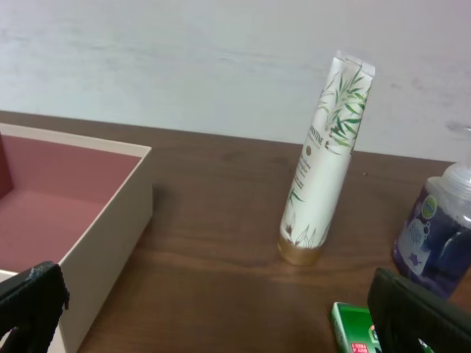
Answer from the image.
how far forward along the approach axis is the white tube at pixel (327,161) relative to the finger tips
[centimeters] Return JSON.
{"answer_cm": 18.2}
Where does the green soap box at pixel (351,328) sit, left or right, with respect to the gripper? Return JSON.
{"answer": "right"}
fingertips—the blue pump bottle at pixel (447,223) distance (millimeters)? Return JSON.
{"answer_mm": 285}
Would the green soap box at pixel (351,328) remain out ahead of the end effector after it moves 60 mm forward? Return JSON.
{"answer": true}
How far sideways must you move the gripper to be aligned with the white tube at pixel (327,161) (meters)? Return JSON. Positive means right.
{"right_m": 0.097}
